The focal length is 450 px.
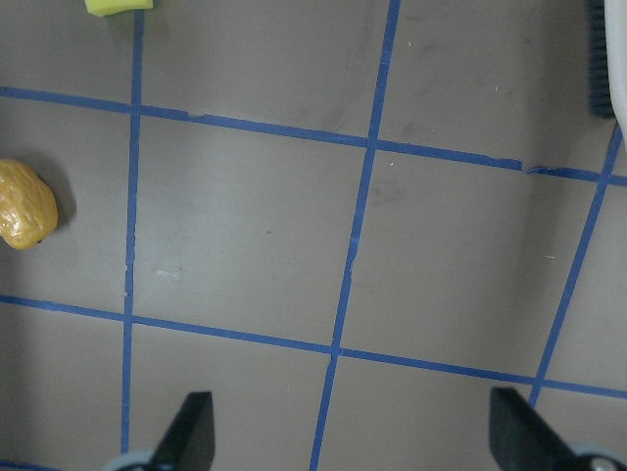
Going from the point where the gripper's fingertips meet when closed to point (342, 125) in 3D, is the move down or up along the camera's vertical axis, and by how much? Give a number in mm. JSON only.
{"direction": "up", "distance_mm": 169}

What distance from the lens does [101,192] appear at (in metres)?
0.494

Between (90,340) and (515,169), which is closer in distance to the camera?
(515,169)

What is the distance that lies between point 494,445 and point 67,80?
19.69 inches

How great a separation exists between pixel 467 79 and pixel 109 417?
0.575m

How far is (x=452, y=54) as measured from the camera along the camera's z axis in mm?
435

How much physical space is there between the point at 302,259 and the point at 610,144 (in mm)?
335

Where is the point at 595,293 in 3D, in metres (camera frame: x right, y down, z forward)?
(0.300, 0.067, 0.491)

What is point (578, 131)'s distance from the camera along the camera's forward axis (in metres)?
0.448

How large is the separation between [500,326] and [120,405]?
1.535ft

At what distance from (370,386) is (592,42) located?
42.7 cm

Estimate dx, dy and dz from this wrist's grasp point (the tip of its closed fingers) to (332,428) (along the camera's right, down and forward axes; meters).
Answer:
(0.005, 0.180, 0.396)

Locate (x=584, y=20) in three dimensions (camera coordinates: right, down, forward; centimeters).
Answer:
(24.8, -19.9, 42.1)

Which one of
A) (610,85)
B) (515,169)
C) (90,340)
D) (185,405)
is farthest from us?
(90,340)

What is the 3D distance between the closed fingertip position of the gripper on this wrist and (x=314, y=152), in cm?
34.0

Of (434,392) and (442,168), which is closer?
(442,168)

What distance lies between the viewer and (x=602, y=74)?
1.420 ft

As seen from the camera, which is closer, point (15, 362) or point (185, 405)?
point (185, 405)

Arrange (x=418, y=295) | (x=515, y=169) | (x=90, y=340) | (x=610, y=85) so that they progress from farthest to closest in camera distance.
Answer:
1. (x=90, y=340)
2. (x=418, y=295)
3. (x=515, y=169)
4. (x=610, y=85)

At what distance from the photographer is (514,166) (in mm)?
460

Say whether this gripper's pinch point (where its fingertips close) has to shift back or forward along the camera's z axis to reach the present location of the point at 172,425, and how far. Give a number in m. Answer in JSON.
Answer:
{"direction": "back", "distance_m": 0.037}

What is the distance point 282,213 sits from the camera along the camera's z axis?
0.487m

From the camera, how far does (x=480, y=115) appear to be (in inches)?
17.67

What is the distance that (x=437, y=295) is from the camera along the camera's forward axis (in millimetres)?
503

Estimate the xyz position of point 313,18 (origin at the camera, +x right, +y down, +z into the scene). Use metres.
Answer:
(-0.005, -0.205, 0.433)

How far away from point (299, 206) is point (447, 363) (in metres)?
0.250

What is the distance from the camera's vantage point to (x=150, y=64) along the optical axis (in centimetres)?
45.3
